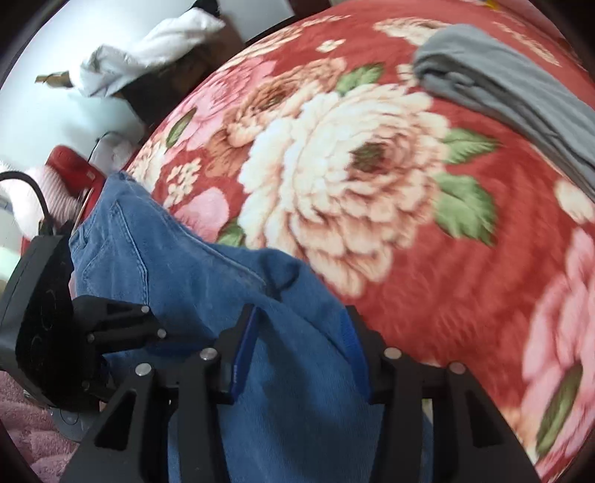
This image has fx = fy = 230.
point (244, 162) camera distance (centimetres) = 20.5
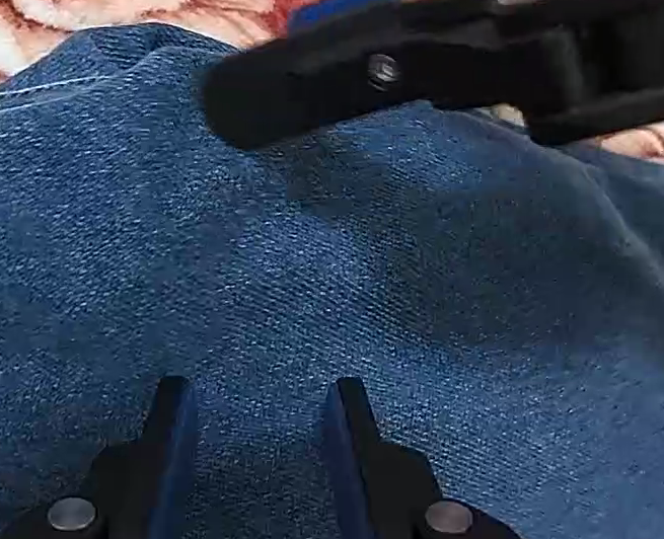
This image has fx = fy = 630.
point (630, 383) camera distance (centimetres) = 16.1
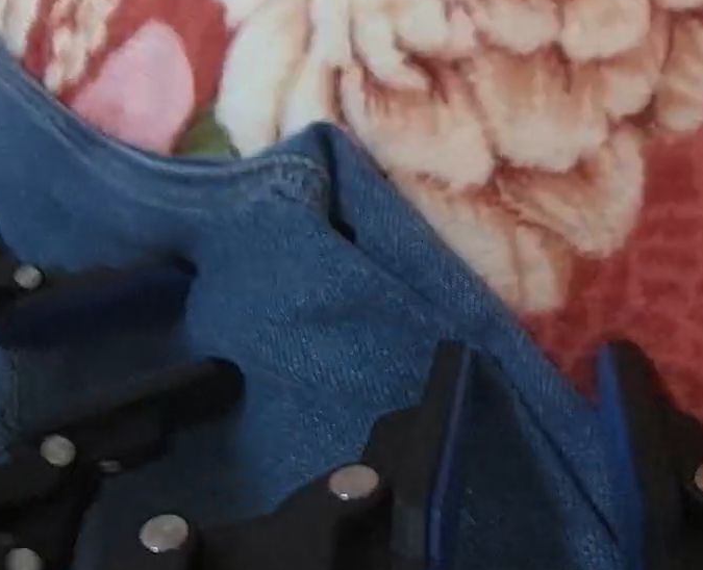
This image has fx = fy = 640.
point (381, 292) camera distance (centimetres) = 13.4
